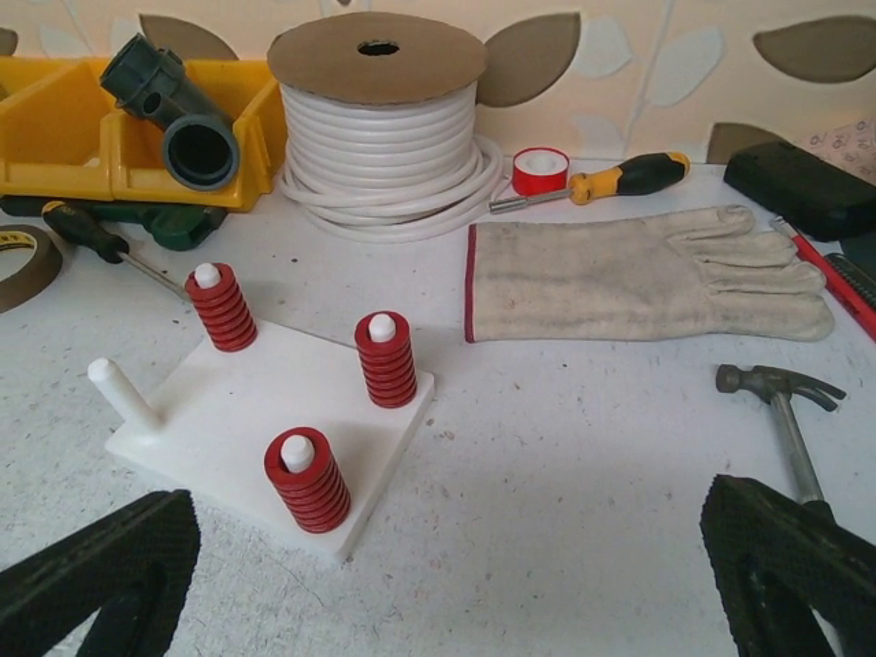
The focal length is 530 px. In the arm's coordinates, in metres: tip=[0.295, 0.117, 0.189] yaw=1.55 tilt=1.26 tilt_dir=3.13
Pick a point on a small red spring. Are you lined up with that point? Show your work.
Small red spring: pixel (221, 304)
Where the gripper would land if lowered vertically: below the picture
Gap right in the picture ~ -0.139 m
Gap up in the picture ~ 0.191 m
Picture right, in the arm's axes = (cos(yaw), sin(yaw)) = (cos(1.55), sin(1.55)) = (0.021, 1.000)
Picture up, in the arm's axes = (-sin(yaw), cos(yaw)) = (-1.000, 0.021)
Move = gap right * picture right + gap up * picture up = -0.139 * (0.021, 1.000) + 0.191 * (-1.000, 0.021) = (-0.194, -0.135) m
Target = tip + move = (0.295, 0.117) + (-0.194, -0.135) = (0.101, -0.018) m
Length of the move = sqrt((-0.194)**2 + (-0.135)**2) = 0.236 m
Lined up (within 0.02 m)? 0.236 >= 0.02, so no
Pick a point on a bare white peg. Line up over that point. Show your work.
Bare white peg: pixel (104, 372)
Where the gripper would land if lowered vertically: below the picture
Gap right in the picture ~ -0.173 m
Gap up in the picture ~ 0.123 m
Picture right, in the arm's axes = (cos(yaw), sin(yaw)) = (cos(1.55), sin(1.55)) = (0.021, 1.000)
Picture up, in the arm's axes = (-sin(yaw), cos(yaw)) = (-1.000, 0.021)
Move = gap right * picture right + gap up * picture up = -0.173 * (0.021, 1.000) + 0.123 * (-1.000, 0.021) = (-0.127, -0.170) m
Target = tip + move = (0.295, 0.117) + (-0.127, -0.170) = (0.168, -0.053) m
Length of the move = sqrt((-0.127)**2 + (-0.170)**2) = 0.212 m
Already lined up (within 0.02 m)? 0.212 >= 0.02, so no
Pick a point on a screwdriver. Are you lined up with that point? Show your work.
Screwdriver: pixel (646, 174)
Where the gripper would land if lowered vertically: below the picture
Gap right in the picture ~ 0.171 m
Gap up in the picture ~ 0.374 m
Picture right, in the arm's axes = (cos(yaw), sin(yaw)) = (cos(1.55), sin(1.55)) = (0.021, 1.000)
Picture up, in the arm's axes = (-sin(yaw), cos(yaw)) = (-1.000, 0.021)
Move = gap right * picture right + gap up * picture up = 0.171 * (0.021, 1.000) + 0.374 * (-1.000, 0.021) = (-0.370, 0.179) m
Target = tip + move = (0.295, 0.117) + (-0.370, 0.179) = (-0.075, 0.296) m
Length of the move = sqrt((-0.370)**2 + 0.179**2) = 0.411 m
Lined up (within 0.02 m)? 0.411 >= 0.02, so no
